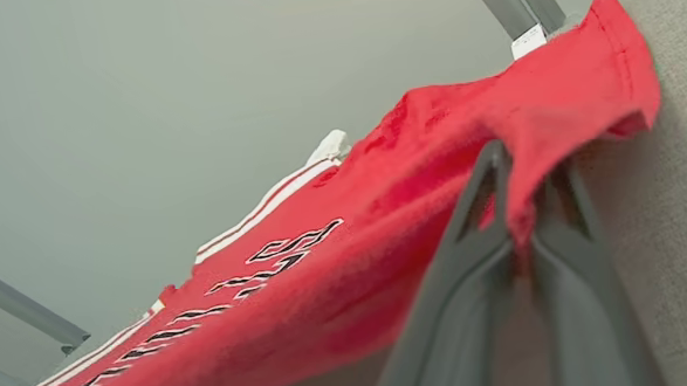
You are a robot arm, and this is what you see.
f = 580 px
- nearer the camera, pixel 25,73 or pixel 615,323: Pixel 615,323
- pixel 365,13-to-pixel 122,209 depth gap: 300 mm
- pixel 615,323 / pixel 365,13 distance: 690 mm
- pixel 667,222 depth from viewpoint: 200 mm
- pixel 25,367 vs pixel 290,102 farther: Pixel 25,367
